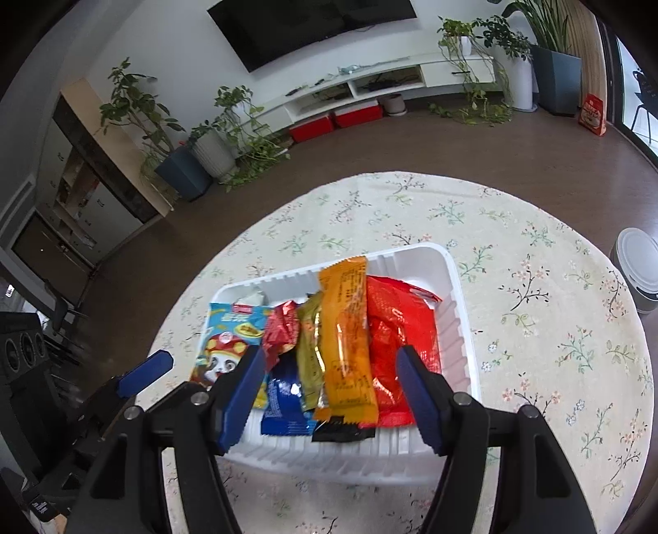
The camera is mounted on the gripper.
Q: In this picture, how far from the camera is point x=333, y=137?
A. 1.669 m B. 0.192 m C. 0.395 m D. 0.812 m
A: A.
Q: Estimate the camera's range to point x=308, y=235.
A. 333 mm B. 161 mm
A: A.
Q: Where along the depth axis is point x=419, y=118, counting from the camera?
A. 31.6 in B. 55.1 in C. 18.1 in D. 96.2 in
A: B.
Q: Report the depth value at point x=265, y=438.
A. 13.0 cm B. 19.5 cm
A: B.
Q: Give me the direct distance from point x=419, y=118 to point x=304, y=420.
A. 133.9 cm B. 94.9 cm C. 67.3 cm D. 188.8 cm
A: D.
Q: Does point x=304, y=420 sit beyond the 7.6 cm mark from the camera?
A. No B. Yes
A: B.
